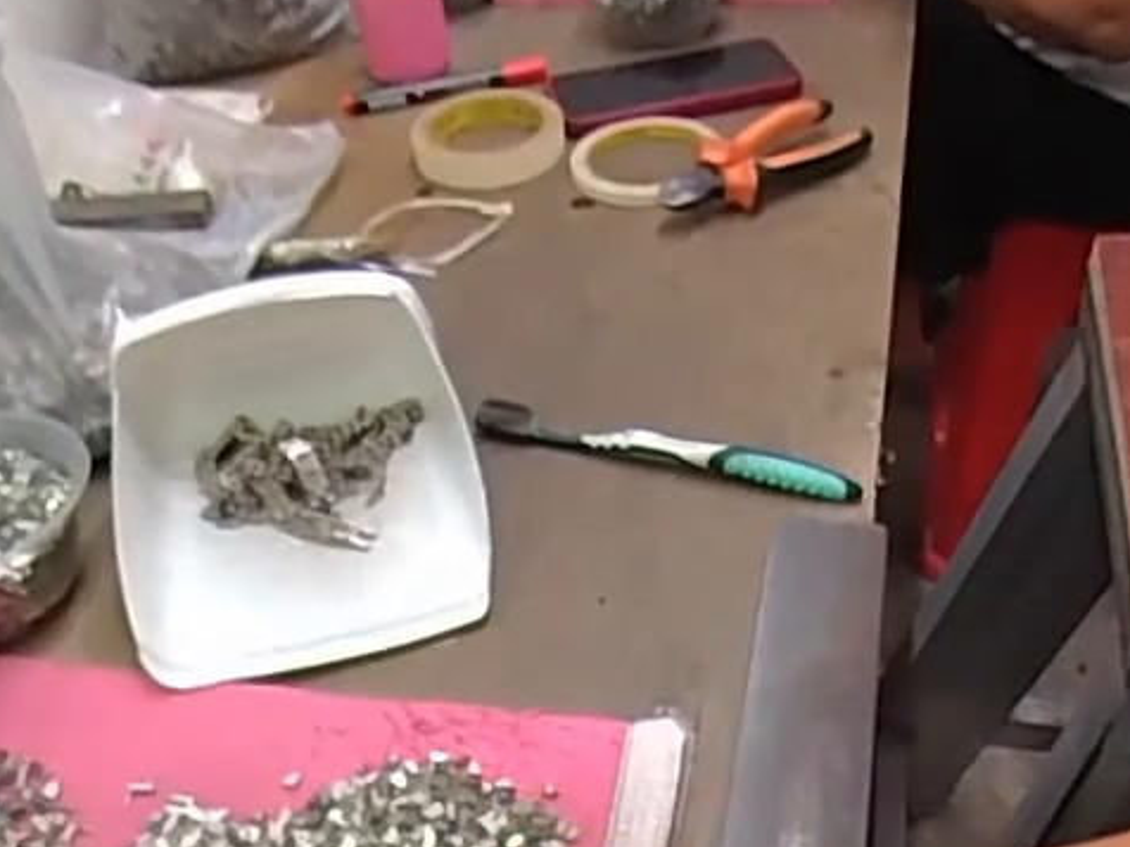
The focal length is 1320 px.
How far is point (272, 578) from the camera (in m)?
0.534
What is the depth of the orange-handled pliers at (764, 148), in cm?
81.7
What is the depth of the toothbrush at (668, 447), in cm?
61.7
